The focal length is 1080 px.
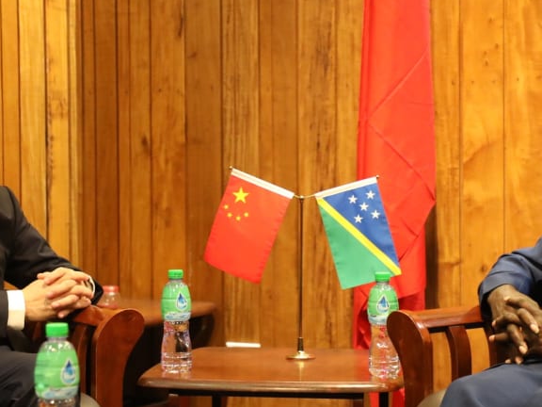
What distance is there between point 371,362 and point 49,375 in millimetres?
1123

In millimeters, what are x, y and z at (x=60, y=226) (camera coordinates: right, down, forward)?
(-801, 88, 4138)

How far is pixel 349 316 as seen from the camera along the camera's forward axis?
3.81 meters

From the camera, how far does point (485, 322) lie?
9.06 ft

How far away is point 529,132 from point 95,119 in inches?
65.9

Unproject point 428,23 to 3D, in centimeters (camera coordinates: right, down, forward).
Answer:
(50, -57, 345)

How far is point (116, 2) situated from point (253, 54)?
62 centimetres

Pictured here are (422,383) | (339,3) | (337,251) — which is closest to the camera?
(422,383)

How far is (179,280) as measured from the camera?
10.1 ft

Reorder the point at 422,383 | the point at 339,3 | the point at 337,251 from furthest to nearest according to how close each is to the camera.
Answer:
the point at 339,3 → the point at 337,251 → the point at 422,383

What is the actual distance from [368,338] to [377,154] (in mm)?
593

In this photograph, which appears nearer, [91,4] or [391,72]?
[391,72]

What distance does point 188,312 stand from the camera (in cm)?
308

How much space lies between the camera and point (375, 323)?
9.86 ft

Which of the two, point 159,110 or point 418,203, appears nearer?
point 418,203

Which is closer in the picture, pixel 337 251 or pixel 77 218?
pixel 337 251

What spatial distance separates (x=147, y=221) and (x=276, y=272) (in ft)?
1.85

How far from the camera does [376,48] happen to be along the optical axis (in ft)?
11.3

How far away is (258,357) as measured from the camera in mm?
3158

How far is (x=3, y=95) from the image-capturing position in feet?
12.7

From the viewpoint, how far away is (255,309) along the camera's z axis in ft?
13.0

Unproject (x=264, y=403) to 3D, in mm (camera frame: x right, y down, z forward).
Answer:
(-22, 732, 3962)

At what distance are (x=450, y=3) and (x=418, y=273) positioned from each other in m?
0.91
